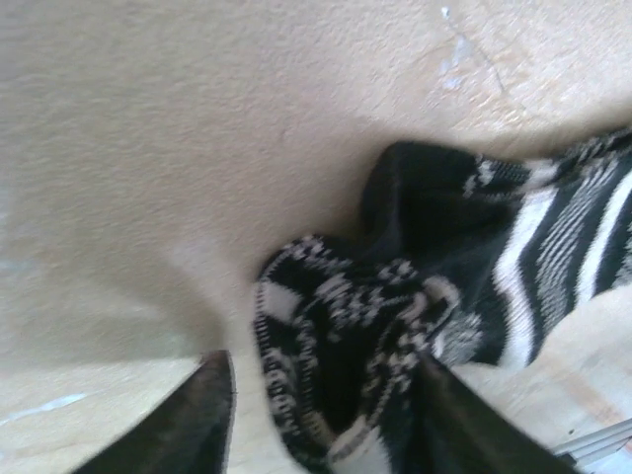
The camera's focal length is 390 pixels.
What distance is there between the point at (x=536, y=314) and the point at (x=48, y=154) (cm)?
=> It's about 14.2 cm.
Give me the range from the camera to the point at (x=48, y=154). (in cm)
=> It's 6.1 cm away.
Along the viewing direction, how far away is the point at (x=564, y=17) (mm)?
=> The depth is 89 mm.
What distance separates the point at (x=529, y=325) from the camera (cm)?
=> Approximately 12.9 cm.
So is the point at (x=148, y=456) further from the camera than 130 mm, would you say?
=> no
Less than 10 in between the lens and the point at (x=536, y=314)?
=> yes
